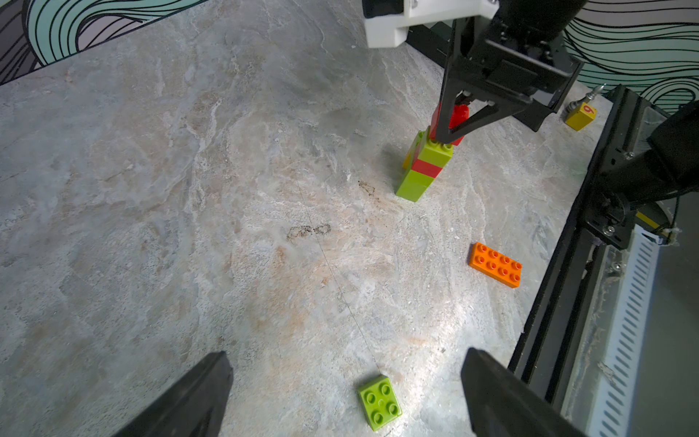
> If the orange brick at (489,261) and the square lime brick at (382,408) are sorted by x with reverse=False, which ends up last, the square lime brick at (382,408) or the orange brick at (489,261)?
the orange brick
> Starting from the centre of the picture, which direction leads toward the orange brick at (489,261), left or right?
right
> Turn the image a quarter turn anticlockwise: which of the orange brick at (489,261) or the square lime brick at (382,408) is then nearer the right-hand edge?
the square lime brick
